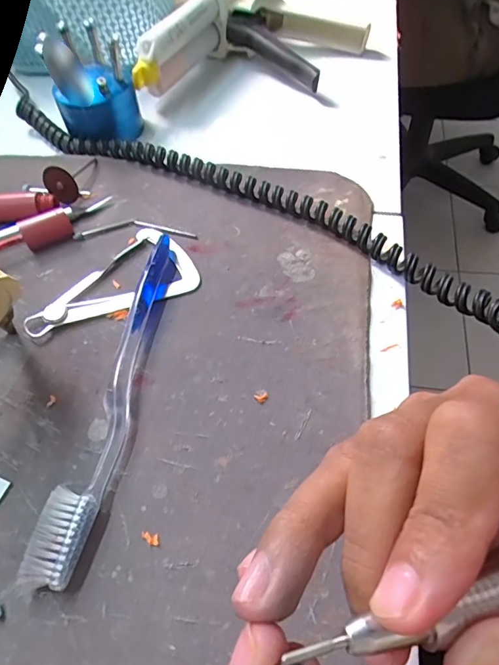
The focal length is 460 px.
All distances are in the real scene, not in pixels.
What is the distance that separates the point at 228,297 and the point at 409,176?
1.30 m

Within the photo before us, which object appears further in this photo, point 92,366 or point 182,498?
point 92,366

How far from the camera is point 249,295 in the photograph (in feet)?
0.86

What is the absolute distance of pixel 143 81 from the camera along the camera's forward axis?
1.197 ft

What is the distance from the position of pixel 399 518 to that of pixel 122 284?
21.2 centimetres

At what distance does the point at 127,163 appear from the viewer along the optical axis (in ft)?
1.12

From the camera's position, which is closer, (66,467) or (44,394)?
(66,467)

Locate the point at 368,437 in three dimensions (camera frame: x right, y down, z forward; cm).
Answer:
(2.9, 2.6, 11.2)

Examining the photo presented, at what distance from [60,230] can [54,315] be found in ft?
0.21

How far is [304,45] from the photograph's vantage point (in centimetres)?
44.2

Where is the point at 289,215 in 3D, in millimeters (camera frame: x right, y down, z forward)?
(26, -74, 297)

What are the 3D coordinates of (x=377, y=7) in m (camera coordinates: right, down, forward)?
(0.142, -0.360, 0.530)

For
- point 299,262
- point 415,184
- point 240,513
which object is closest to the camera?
point 240,513

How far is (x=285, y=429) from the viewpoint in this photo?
21.0 cm

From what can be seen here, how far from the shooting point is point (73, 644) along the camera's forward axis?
6.45 inches

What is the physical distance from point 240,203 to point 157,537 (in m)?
0.21

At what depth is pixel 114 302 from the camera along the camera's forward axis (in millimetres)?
260

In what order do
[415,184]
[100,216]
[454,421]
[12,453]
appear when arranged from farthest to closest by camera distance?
[415,184], [100,216], [12,453], [454,421]

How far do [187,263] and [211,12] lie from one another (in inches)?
10.36

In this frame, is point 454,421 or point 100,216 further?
point 100,216

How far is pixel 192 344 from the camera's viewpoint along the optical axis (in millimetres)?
242

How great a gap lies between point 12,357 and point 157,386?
0.08 m

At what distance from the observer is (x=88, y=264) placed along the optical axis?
0.923 ft
